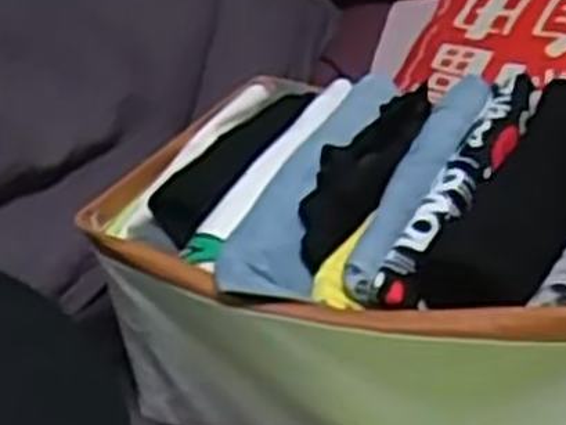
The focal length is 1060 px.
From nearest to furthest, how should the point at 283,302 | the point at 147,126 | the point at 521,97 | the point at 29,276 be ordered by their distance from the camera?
the point at 283,302, the point at 521,97, the point at 29,276, the point at 147,126

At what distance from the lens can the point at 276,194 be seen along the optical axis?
83.2 cm

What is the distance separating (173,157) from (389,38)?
533mm

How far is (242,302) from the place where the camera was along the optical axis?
0.74 m

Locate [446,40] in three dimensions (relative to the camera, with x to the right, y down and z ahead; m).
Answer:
(0.175, -0.184, 1.119)

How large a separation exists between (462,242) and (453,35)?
1.477 feet

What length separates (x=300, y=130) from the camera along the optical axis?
897mm

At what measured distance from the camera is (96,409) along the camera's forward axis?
77.4cm

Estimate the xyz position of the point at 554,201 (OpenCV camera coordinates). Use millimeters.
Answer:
(201, -8, 769)

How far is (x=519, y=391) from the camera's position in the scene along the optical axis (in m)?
0.68

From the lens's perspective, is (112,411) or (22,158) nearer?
(112,411)

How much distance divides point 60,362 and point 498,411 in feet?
1.02

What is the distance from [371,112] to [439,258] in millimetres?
214

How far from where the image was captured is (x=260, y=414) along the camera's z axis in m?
0.83

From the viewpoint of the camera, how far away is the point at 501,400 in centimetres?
69.3

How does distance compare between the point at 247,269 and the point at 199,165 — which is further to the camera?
the point at 199,165

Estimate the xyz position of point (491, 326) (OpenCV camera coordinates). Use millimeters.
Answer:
(132, 72, 658)

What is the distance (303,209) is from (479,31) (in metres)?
0.41

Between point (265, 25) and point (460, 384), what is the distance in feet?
2.45

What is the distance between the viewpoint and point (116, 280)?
83.4cm

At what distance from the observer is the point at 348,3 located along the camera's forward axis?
4.513 feet

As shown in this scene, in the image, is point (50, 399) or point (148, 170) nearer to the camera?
point (50, 399)

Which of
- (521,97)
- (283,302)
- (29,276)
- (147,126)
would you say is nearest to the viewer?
(283,302)
